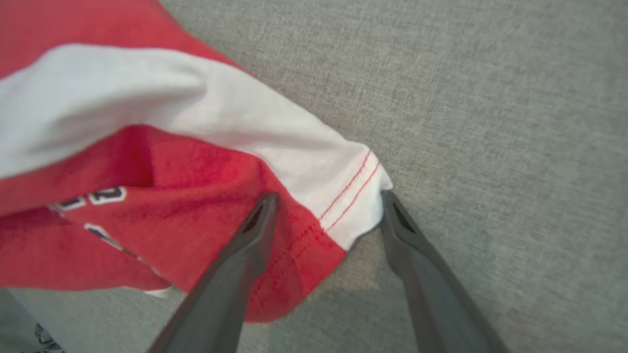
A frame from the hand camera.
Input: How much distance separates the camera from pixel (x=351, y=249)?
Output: 9.4 cm.
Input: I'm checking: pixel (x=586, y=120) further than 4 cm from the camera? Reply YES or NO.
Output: YES.
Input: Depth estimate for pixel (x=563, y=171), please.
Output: 7.6 cm.
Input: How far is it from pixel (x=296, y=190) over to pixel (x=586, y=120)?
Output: 9.7 cm.
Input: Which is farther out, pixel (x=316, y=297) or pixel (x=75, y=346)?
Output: Pixel (x=75, y=346).
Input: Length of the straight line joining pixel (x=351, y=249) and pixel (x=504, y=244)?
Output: 4.9 cm.
